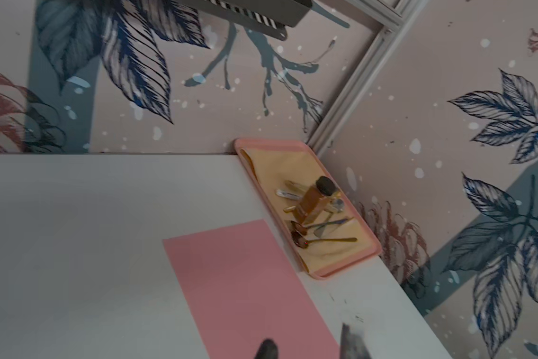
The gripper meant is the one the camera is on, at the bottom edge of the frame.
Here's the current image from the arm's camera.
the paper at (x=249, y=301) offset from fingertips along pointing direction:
30.2 cm
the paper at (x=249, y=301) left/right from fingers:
left 9.4 cm
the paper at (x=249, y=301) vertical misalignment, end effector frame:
down 31.9 cm
